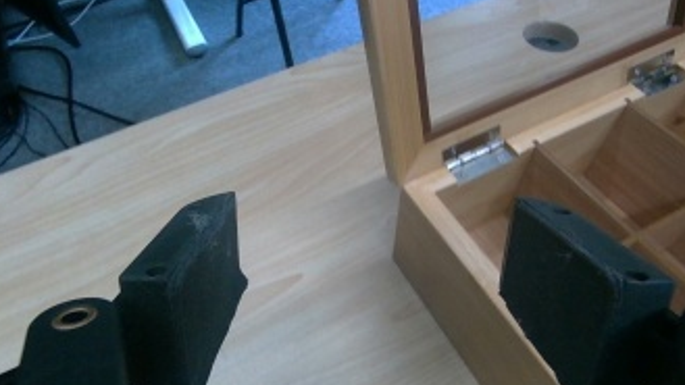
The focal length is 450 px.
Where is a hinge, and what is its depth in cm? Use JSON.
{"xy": [475, 155], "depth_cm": 24.1}
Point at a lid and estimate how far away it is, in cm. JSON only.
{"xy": [488, 67], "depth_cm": 23.6}
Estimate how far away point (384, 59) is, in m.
0.200
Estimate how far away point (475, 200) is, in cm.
25.9
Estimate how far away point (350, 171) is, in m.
0.335
